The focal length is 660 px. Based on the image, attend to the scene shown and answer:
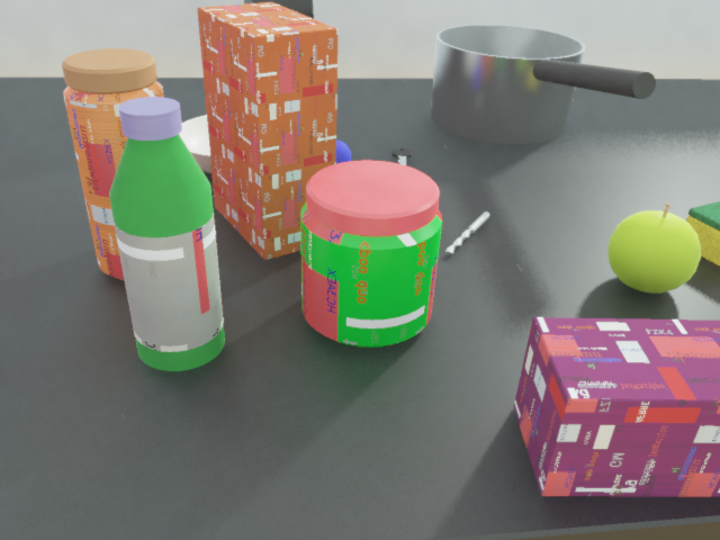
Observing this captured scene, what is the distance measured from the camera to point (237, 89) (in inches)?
18.25

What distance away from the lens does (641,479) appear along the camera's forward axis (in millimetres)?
320

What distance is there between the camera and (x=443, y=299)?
0.47m

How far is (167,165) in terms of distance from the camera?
13.28 inches

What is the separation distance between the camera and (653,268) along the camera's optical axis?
0.46 metres

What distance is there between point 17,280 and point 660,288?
0.46 m

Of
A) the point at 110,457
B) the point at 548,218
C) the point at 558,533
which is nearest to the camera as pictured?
the point at 558,533

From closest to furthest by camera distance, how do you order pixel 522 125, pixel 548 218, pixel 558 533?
pixel 558 533 < pixel 548 218 < pixel 522 125

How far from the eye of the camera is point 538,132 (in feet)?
2.42

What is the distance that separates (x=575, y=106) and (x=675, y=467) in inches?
25.47

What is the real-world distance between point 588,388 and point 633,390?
2.0 centimetres

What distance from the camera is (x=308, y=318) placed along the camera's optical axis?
42.8 centimetres

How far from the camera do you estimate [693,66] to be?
1052mm

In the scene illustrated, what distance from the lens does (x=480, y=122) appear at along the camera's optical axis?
28.88 inches

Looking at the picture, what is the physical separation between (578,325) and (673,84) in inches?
30.97

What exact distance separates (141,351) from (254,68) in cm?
19.5

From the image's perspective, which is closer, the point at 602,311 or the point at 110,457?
the point at 110,457

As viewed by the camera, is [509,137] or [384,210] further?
[509,137]

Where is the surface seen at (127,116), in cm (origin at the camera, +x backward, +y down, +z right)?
(-32.5, -7.6, -11.5)

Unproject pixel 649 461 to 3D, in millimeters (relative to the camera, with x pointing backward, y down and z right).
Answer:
(-314, 92, 139)

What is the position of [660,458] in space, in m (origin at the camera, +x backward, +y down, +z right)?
(-0.313, 0.090, 0.144)

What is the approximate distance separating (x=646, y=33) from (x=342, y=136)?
578mm

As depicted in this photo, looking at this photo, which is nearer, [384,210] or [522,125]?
[384,210]
